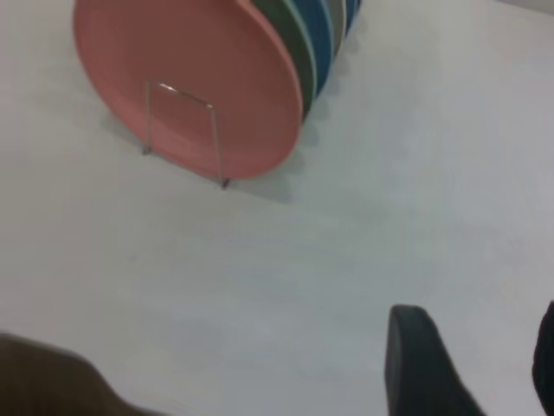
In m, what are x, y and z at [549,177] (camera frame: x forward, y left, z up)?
(0.546, -0.284, 0.036)

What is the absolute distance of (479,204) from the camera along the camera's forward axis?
0.521 metres

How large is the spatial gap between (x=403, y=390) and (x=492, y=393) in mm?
390

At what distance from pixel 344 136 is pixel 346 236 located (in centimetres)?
11.8

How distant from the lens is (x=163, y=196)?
0.491 m

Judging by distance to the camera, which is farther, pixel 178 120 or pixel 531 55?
pixel 531 55

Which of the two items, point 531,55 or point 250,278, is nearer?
point 250,278

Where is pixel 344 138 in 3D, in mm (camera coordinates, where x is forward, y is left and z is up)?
(547, -74, 77)

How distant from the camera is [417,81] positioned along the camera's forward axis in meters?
0.599

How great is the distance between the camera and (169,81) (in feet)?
1.518

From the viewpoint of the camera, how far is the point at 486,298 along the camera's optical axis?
1.545 ft

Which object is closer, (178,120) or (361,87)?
(178,120)

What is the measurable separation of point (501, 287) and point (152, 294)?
0.308 m

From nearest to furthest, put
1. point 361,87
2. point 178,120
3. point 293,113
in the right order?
point 293,113
point 178,120
point 361,87

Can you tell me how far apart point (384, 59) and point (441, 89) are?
0.073 metres

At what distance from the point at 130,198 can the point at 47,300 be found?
0.113 m

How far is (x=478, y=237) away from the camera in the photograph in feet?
1.647

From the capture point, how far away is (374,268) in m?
0.475

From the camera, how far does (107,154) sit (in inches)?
20.00

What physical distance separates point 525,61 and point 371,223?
0.310 meters

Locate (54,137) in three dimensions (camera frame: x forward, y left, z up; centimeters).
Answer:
(51.2, 20.9, 7.2)

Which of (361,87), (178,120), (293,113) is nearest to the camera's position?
(293,113)

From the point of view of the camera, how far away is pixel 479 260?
0.490 metres
